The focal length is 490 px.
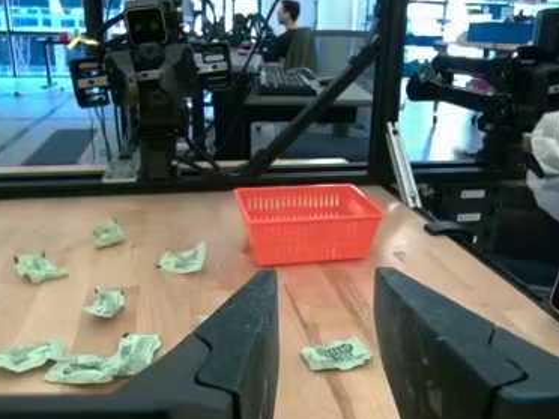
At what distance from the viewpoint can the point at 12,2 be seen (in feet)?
14.80

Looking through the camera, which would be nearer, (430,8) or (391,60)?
(391,60)

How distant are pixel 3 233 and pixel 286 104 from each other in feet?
2.77

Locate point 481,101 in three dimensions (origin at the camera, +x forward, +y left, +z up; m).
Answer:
(0.816, -0.341, 0.183)

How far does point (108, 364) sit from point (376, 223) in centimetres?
30.4

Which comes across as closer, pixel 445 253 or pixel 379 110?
pixel 445 253

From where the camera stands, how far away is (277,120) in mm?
1312

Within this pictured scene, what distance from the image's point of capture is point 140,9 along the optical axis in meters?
0.55

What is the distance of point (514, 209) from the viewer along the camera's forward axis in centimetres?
91.2

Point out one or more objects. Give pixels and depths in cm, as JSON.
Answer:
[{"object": "orange tray", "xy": [308, 224], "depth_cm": 51.5}]

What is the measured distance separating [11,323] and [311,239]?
293mm

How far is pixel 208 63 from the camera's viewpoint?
0.58 m

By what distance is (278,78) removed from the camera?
4.643 feet

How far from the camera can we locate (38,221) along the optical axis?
0.62 meters

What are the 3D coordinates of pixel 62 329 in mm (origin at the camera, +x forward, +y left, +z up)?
(408, 182, -101)

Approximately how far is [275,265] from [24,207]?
1.242 feet

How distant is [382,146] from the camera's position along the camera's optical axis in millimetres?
793
